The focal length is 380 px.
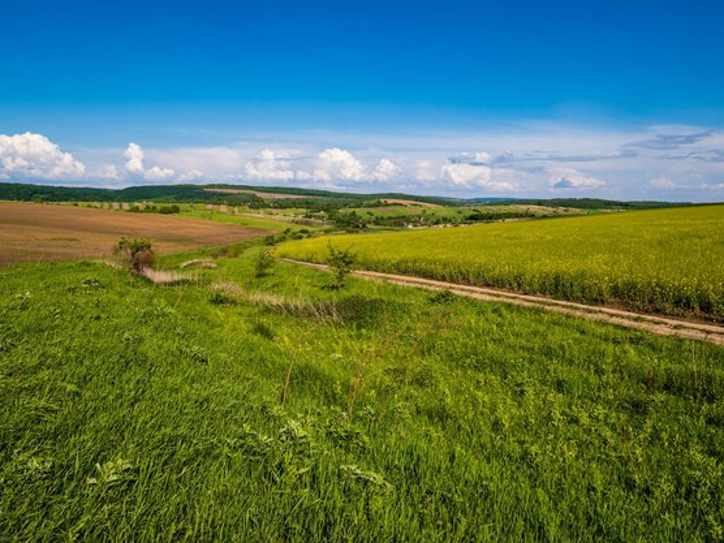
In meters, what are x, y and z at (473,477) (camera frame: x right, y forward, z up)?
(1.24, 4.31, -2.30)

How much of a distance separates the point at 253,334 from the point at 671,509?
1004 centimetres

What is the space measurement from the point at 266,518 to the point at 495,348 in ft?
28.3

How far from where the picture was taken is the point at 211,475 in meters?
3.21

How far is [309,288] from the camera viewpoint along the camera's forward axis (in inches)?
897

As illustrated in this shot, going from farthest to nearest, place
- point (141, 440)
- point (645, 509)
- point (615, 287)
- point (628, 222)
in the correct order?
point (628, 222), point (615, 287), point (645, 509), point (141, 440)

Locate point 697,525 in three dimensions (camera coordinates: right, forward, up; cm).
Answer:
(361, 420, -274)

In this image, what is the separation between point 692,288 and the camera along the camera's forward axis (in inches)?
593

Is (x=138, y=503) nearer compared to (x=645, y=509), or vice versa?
(x=138, y=503)

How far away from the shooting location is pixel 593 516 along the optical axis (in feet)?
13.4

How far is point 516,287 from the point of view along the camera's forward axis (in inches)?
817

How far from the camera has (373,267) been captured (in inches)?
1266

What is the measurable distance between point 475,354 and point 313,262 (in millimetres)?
30734

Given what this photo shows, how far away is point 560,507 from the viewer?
13.4 feet

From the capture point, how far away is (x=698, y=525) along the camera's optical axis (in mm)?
4185

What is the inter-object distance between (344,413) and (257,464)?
74.3 inches

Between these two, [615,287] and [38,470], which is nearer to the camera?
[38,470]

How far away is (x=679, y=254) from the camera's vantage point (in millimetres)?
22597

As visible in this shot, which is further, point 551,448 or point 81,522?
point 551,448

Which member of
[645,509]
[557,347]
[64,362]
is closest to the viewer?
[645,509]

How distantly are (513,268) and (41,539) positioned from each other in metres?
22.2

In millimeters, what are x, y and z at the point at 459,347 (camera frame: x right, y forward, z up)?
(2664, 10628, -2087)

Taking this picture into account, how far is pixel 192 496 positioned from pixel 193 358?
4.37m
